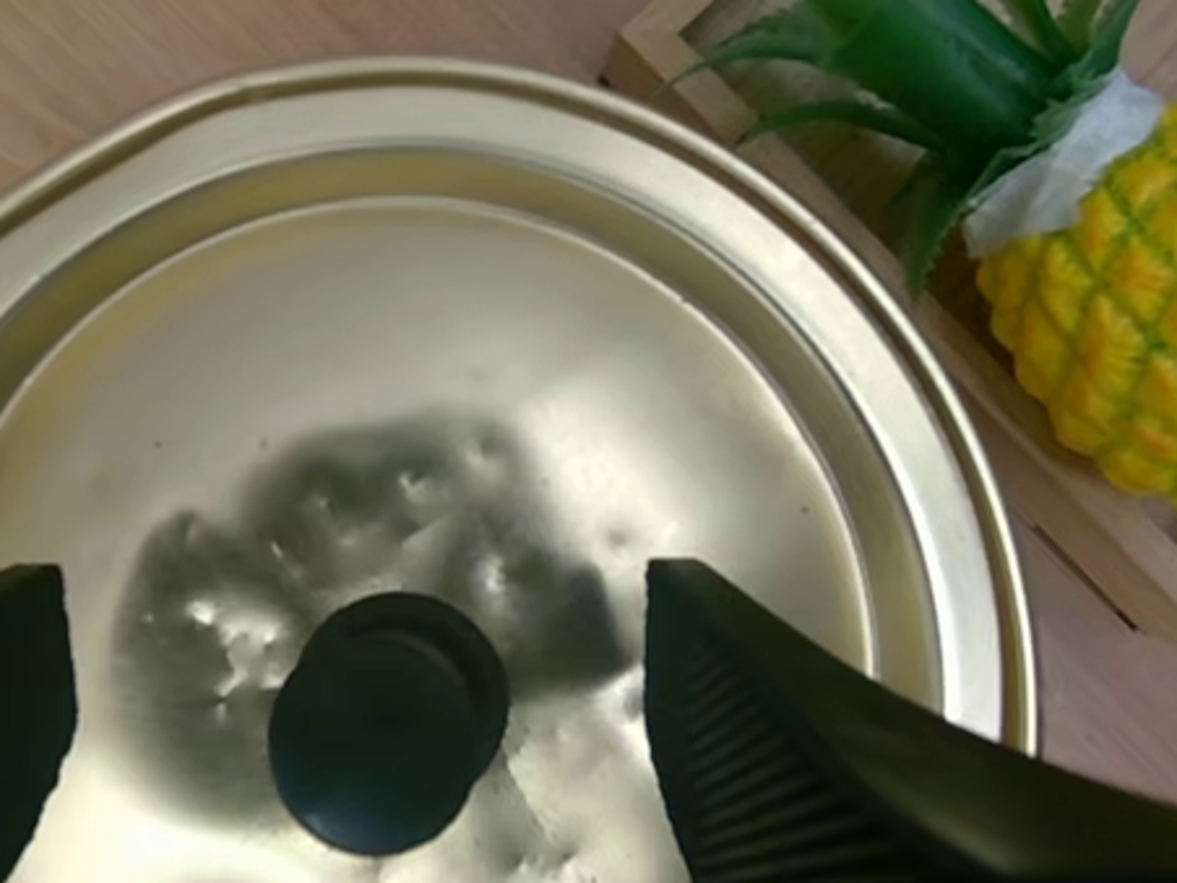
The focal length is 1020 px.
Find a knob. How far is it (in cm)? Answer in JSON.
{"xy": [389, 722], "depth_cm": 10.8}
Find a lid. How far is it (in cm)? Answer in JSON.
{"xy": [394, 355], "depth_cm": 14.0}
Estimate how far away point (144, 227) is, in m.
0.14
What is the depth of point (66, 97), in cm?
21.7
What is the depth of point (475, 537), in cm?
13.4
